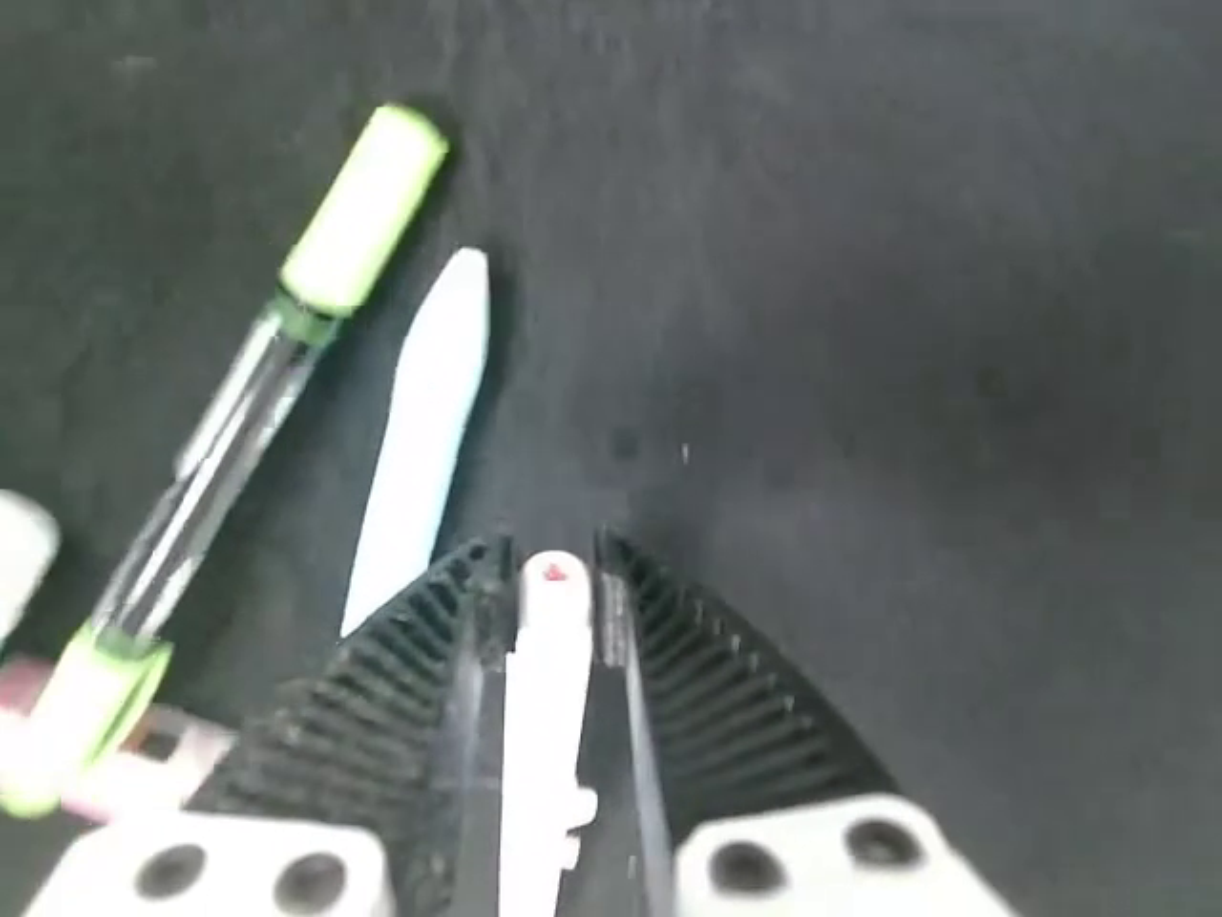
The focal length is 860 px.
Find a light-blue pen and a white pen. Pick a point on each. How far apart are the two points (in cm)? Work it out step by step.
Light-blue pen: at (424, 430), depth ≈ 13.3 cm
White pen: at (545, 688), depth ≈ 12.8 cm
Offset in the image plane ≈ 4.3 cm
Depth offset = 13.3 - 12.8 = 0.5 cm
Total distance = √(offset in the image plane² + depth offset²) = √(4.3² + 0.5²) = 4.3 cm
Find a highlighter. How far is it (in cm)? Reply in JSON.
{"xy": [287, 383], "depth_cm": 13.1}
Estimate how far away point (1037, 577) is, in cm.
14.8
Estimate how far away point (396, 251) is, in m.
0.126
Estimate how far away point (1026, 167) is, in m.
0.114
